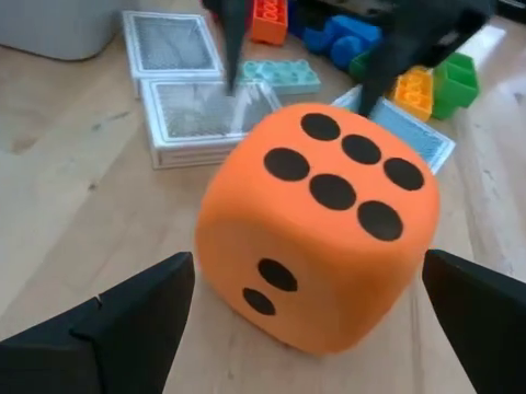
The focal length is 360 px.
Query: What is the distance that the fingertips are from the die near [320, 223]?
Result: 1.3 centimeters.
